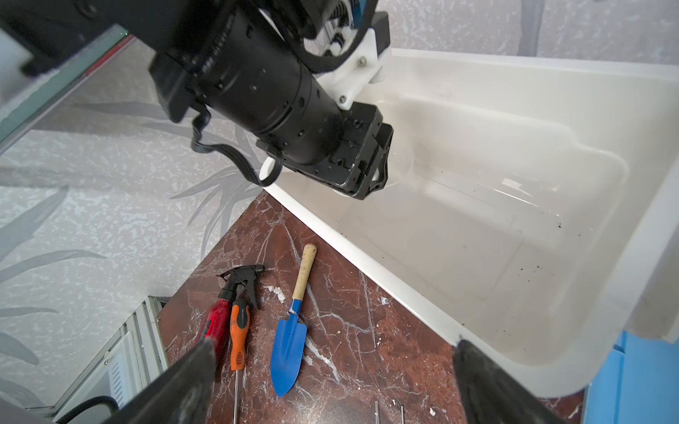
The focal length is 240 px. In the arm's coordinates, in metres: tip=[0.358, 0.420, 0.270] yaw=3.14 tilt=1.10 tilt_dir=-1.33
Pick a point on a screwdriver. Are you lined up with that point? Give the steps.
Screwdriver: at (241, 308)
Spot straight below the gripper: (417, 370)
Offset right in the picture ≈ -0.269 m
Offset up in the picture ≈ 0.090 m
Picture right, in the arm's axes = (cos(yaw), sin(yaw)) = (cos(3.14), sin(3.14)) = (-1.000, 0.002)
Picture up, in the arm's axes = (-sin(yaw), cos(yaw)) = (-0.002, -1.000)
Move = offset right · picture right + offset up · picture up = -0.269 · (-1.000, 0.002) + 0.090 · (-0.002, -1.000) = (0.269, -0.091) m
New position = tip + move = (0.358, 0.420) + (0.269, -0.091) = (0.627, 0.329) m
Length of the move = √(0.269² + (-0.091)²) = 0.284 m
Lined up (within 0.02 m)? 0.284 ≥ 0.02, so no
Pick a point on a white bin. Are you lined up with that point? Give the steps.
White bin: at (515, 231)
Spot straight below the gripper: (417, 370)
Offset right in the picture ≈ 0.152 m
Offset up in the picture ≈ 0.139 m
Picture right, in the arm's axes = (cos(yaw), sin(yaw)) = (cos(3.14), sin(3.14)) = (-1.000, 0.002)
Picture up, in the arm's axes = (-sin(yaw), cos(yaw)) = (-0.002, -1.000)
Move = offset right · picture right + offset up · picture up = 0.152 · (-1.000, 0.002) + 0.139 · (-0.002, -1.000) = (-0.152, -0.139) m
New position = tip + move = (0.358, 0.420) + (-0.152, -0.139) = (0.206, 0.281) m
Length of the move = √((-0.152)² + (-0.139)²) = 0.206 m
Lined up (within 0.02 m)? 0.206 ≥ 0.02, so no
